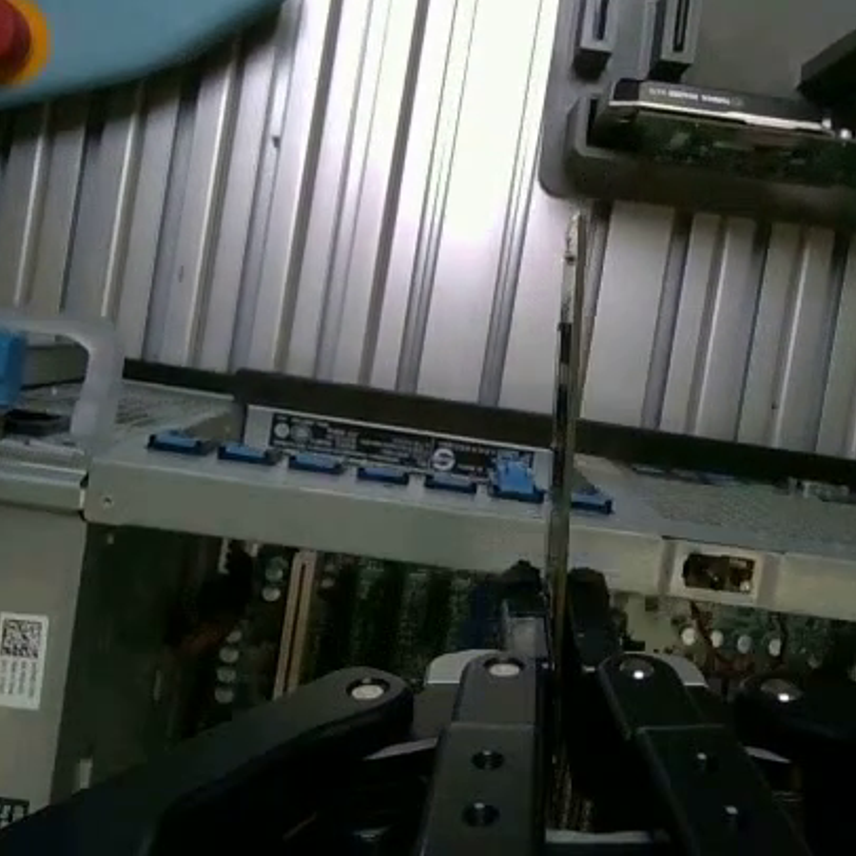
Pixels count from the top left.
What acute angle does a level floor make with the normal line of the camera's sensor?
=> 85 degrees
